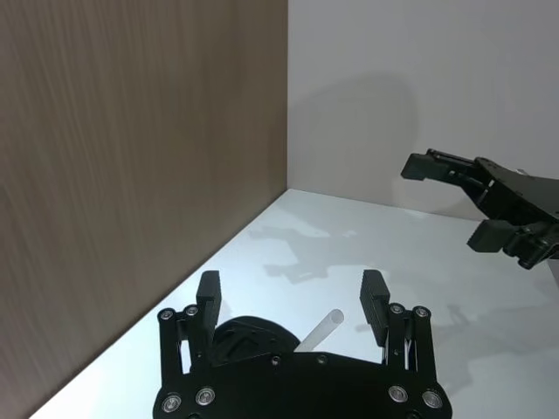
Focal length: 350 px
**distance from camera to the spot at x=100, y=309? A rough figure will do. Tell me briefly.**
38 centimetres from the camera.

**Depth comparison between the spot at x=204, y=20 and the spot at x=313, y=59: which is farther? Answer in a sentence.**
That would be the spot at x=313, y=59.

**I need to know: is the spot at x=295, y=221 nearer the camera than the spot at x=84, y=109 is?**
no

